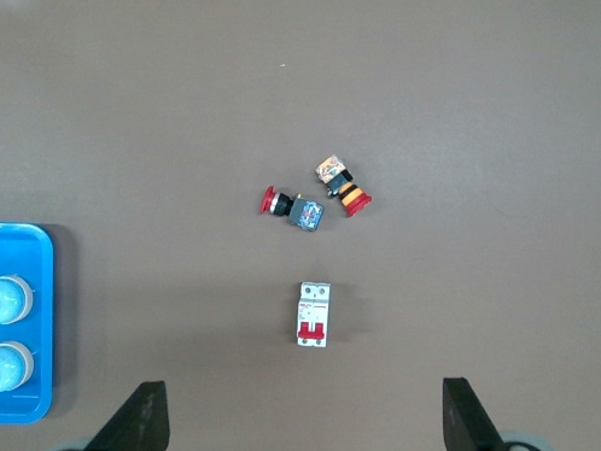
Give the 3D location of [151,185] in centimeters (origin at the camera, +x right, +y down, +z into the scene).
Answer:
(-19.9, -5.5, 64.3)

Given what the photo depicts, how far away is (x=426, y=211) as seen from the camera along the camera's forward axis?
61.0 centimetres

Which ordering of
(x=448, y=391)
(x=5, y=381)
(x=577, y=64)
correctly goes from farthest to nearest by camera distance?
1. (x=5, y=381)
2. (x=577, y=64)
3. (x=448, y=391)

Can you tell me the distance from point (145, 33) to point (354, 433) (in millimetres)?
608

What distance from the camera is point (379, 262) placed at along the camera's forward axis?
0.618 m

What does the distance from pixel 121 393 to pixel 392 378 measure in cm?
37.0

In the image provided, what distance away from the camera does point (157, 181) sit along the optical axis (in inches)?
25.27

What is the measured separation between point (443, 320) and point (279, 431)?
0.877 feet

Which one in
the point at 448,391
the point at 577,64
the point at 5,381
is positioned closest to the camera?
the point at 448,391

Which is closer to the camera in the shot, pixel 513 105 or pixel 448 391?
pixel 448 391

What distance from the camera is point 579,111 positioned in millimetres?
587

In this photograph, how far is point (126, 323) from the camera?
2.140 feet

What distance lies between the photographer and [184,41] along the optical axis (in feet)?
2.075

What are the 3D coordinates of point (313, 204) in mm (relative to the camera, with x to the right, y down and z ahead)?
(17, -27, 594)

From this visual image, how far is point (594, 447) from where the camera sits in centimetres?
59.8

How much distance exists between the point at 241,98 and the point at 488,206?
0.358 meters

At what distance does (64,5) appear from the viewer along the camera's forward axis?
2.120 ft

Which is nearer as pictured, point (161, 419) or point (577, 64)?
point (161, 419)

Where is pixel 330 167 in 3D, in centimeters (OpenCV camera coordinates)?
(3.8, -7.5, 59.4)

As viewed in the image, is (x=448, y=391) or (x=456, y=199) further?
(x=456, y=199)

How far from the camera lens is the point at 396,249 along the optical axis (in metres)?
0.615

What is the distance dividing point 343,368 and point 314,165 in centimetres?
27.4

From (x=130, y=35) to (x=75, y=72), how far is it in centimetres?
9.1
